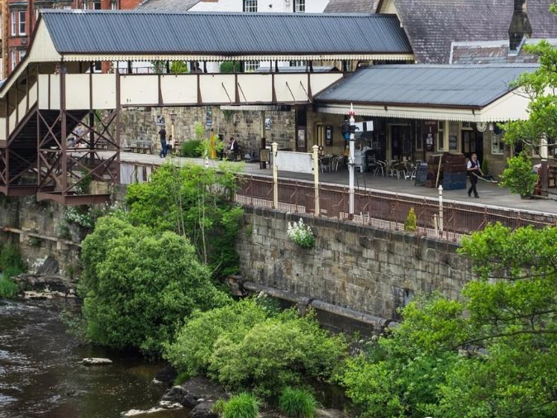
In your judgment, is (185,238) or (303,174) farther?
(303,174)

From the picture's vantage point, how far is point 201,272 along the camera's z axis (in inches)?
1229

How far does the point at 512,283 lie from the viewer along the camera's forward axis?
1953 cm

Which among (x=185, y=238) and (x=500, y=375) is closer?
(x=500, y=375)

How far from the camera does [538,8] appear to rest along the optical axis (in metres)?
47.9

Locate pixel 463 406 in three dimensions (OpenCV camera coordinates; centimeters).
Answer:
(296, 317, 2047)

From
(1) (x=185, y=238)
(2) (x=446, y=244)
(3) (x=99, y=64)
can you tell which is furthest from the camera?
(3) (x=99, y=64)

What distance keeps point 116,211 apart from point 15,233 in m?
8.59

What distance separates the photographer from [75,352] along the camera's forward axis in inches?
1240

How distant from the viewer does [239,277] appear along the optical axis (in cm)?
3339

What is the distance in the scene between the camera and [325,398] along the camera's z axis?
26694 mm

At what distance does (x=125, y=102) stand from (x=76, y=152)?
5626 millimetres

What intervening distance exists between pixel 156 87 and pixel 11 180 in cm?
610

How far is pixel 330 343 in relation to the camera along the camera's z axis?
1086 inches

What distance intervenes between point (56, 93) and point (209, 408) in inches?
552

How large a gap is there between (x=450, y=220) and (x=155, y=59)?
1335cm

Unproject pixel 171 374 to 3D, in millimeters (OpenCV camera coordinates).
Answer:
(-2433, 3777, 28880)

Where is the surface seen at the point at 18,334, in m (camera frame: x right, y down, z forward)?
(-6.87, 3.32, 33.35)

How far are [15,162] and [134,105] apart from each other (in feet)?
18.4

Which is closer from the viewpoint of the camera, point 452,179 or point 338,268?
point 338,268

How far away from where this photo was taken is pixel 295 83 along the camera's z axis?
41.6 m

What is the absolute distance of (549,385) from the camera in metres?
18.1

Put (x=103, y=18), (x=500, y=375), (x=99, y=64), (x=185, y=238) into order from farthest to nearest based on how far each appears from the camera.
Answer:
1. (x=99, y=64)
2. (x=103, y=18)
3. (x=185, y=238)
4. (x=500, y=375)
